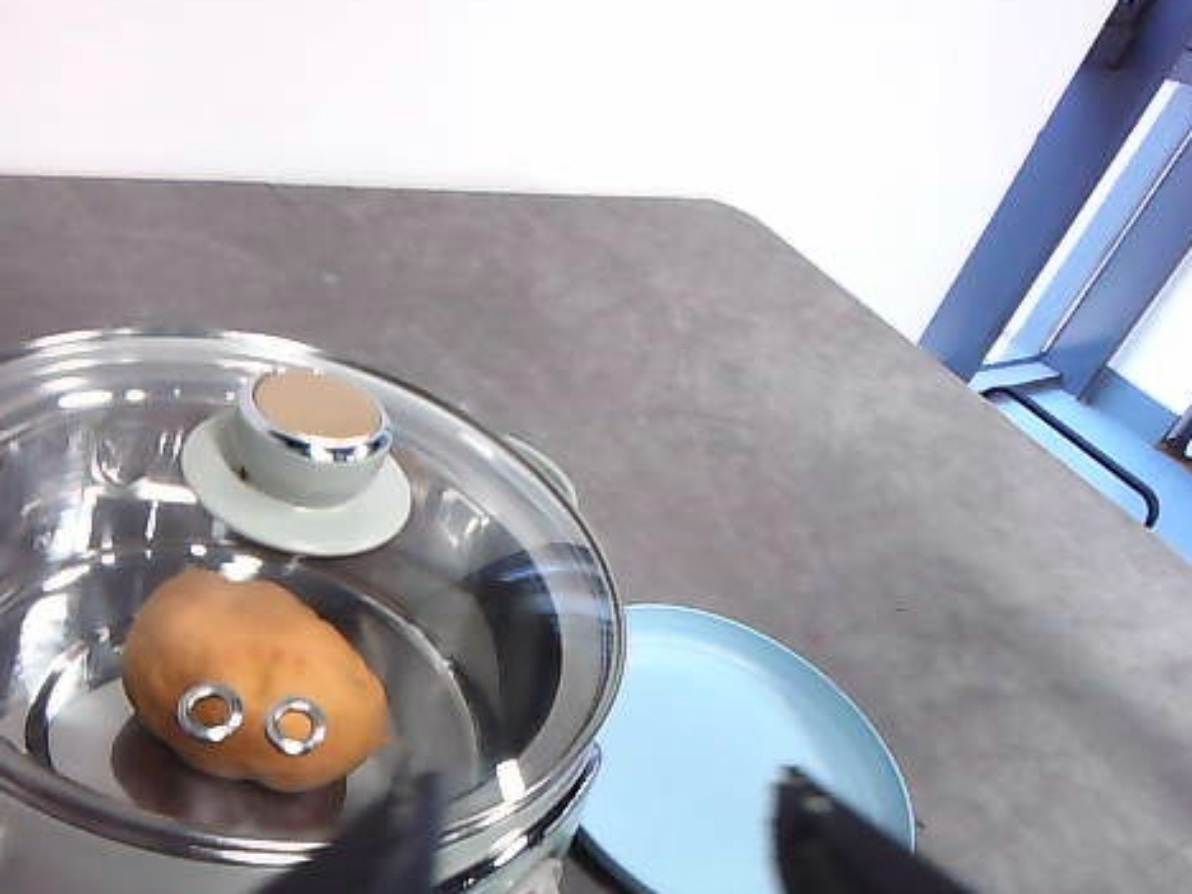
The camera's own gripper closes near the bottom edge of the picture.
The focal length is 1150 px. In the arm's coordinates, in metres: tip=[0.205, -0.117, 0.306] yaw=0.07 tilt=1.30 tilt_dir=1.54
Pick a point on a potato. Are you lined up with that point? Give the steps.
Potato: pixel (255, 683)
Spot straight below the gripper: below the picture
Error right in the picture ≈ -0.057 m
Error up in the picture ≈ 0.201 m
Picture right, in the arm's axes = (cos(yaw), sin(yaw)) = (cos(0.07), sin(0.07)) = (0.998, 0.070)
Picture up, in the arm's axes = (-sin(yaw), cos(yaw)) = (-0.070, 0.998)
Move = error right × picture right + error up × picture up = -0.057 × (0.998, 0.070) + 0.201 × (-0.070, 0.998) = (-0.071, 0.197) m
Target = tip + move = (0.205, -0.117) + (-0.071, 0.197) = (0.134, 0.080) m
Length of the move = √((-0.071)² + 0.197²) = 0.209 m
Lined up (within 0.02 m)? 0.209 ≥ 0.02, so no
